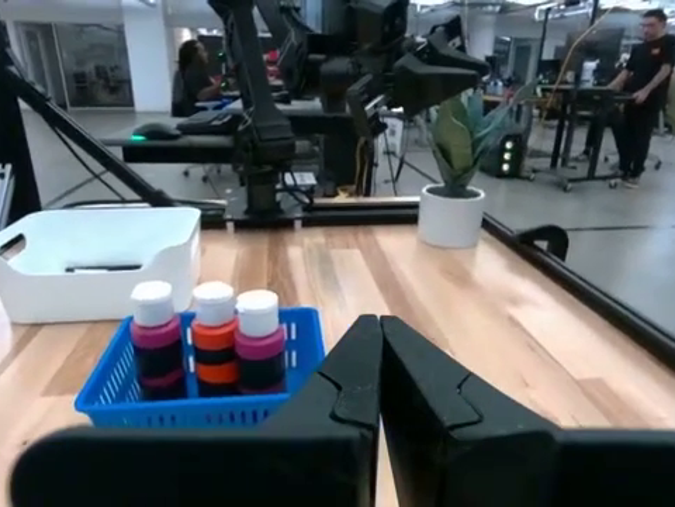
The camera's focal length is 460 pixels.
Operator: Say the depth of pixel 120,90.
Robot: 13.2 ft
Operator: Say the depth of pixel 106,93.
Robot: 13.2 ft
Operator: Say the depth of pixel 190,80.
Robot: 10.1 ft
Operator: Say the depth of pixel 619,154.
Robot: 13.9 ft
